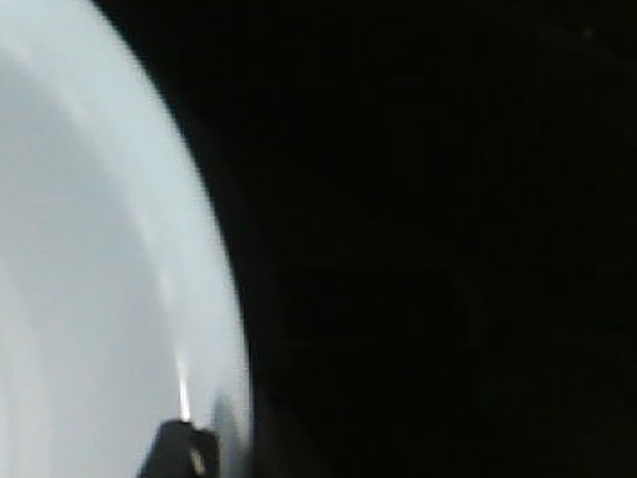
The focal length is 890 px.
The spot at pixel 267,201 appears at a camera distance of 13.5 centimeters.
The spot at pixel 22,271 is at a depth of 12.6 centimeters.
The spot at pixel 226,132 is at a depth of 13.7 centimeters.
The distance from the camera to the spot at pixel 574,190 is 13.4 centimeters.
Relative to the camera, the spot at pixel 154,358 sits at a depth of 11.9 centimeters.
